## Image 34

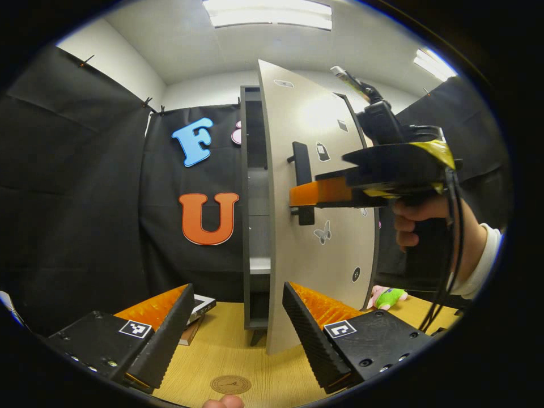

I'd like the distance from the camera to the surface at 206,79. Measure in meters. 1.414
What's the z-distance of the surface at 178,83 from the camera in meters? 1.413
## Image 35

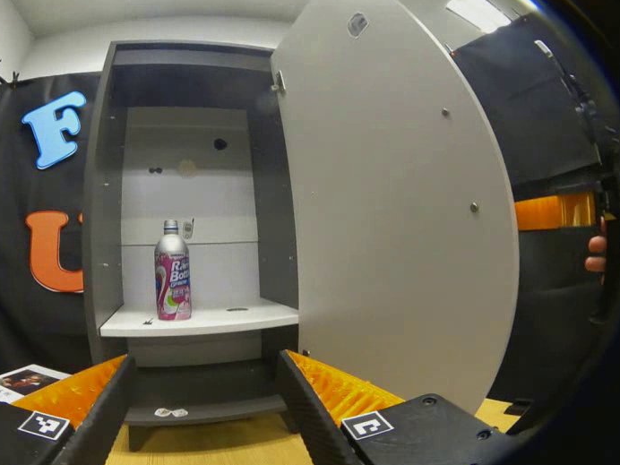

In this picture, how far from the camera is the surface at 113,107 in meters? 0.425
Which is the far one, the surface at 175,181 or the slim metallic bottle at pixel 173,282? surface at 175,181
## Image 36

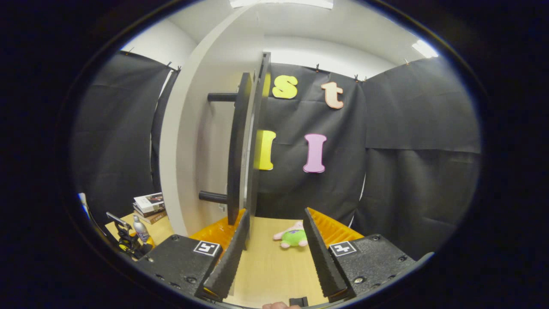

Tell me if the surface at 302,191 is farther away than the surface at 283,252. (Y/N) Y
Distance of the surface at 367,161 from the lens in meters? 0.979
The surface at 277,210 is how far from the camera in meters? 1.047
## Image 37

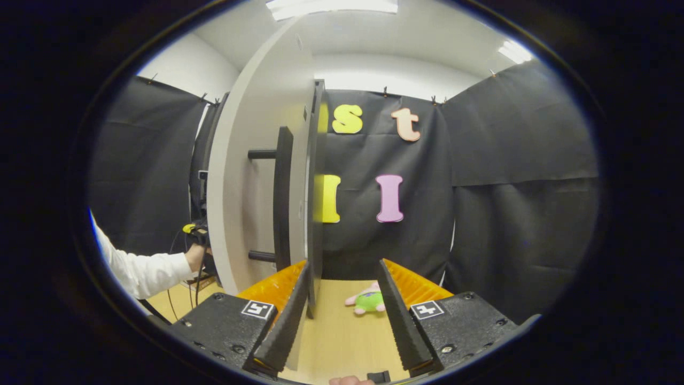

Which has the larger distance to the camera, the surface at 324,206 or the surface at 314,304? surface at 324,206
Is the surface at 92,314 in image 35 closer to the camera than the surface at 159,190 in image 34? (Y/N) Y
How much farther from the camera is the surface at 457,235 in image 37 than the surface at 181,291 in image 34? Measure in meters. 0.839
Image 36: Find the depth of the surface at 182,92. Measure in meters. 0.073
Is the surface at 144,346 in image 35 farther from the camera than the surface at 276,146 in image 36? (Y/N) N
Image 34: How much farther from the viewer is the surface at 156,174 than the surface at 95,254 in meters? 0.356
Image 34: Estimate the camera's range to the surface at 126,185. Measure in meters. 0.684
